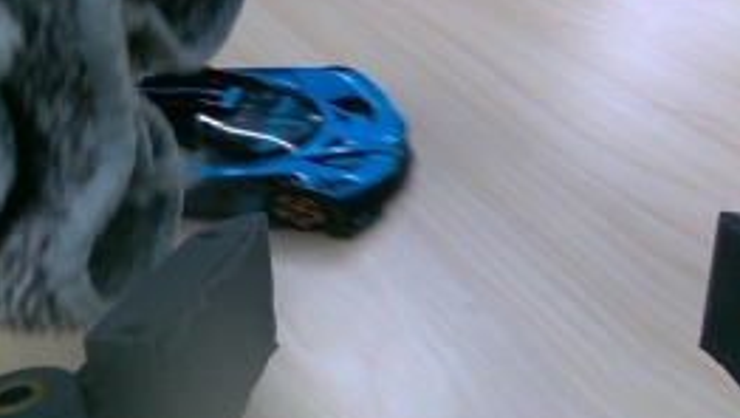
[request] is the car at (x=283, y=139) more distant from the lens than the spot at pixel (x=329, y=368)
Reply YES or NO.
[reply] YES
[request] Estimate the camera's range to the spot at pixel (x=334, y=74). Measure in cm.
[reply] 24.4 cm
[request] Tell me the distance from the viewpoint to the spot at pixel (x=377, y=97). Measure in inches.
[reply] 9.4 in
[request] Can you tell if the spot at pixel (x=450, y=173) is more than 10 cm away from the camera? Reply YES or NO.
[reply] YES
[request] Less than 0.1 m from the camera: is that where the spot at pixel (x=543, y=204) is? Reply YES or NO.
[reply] NO
